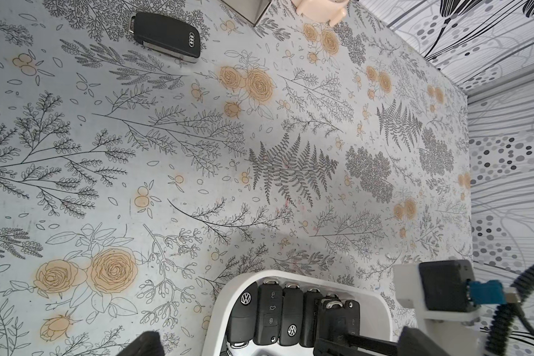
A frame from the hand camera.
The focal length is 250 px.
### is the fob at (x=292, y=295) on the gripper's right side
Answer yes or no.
Yes

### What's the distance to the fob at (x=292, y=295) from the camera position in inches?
12.3 inches

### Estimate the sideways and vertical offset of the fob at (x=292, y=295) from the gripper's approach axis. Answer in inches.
0.8 inches right / 6.1 inches down

